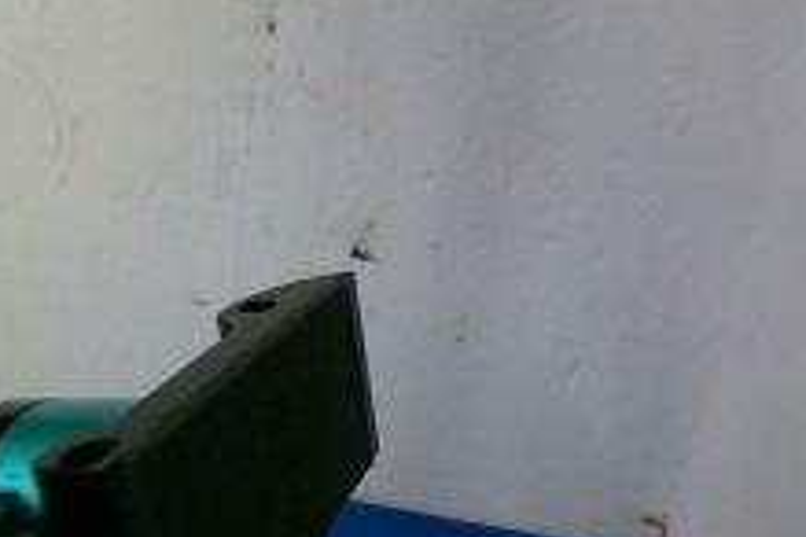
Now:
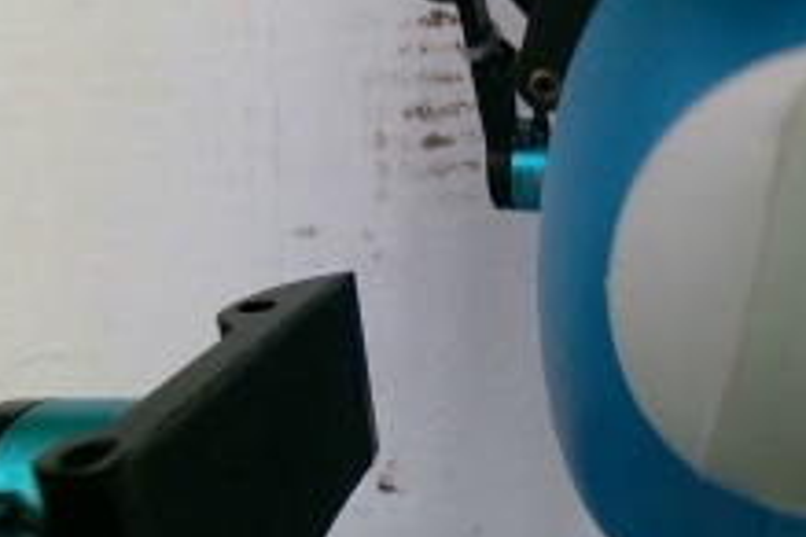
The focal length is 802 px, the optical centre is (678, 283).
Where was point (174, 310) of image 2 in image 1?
[128, 3]
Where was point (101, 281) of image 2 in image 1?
out of view
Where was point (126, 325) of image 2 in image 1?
[68, 14]
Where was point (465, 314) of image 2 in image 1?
[479, 55]
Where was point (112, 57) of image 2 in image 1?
out of view
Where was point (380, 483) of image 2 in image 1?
[354, 248]
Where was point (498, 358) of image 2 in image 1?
[512, 114]
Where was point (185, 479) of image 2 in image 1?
on the gripper
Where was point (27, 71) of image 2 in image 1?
out of view
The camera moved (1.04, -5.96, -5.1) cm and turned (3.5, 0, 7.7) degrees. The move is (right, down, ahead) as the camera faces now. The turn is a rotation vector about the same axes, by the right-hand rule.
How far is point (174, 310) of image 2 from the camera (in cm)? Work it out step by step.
Same point in image 1: (128, 3)
Lens distortion: small
Without the rotation = (128, 3) rotated by (-3.5, 0, -7.7) degrees = (108, 131)
Parallax in y = 131 - 310 = -179 px
Pixels from centre = 131 - 283 = -152 px
Depth = (focal length × move down - pixels from centre × move ahead) / parallax = (802 × (-5.96) - (-152) × (-5.1)) / (-179) = (-4779.92 - 775.2) / (-179) = -5555.12 / (-179) = 31.0 cm
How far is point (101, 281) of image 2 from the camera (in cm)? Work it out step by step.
Same point in image 1: out of view, so can't triangulate
Depth ≈ 30.5 cm
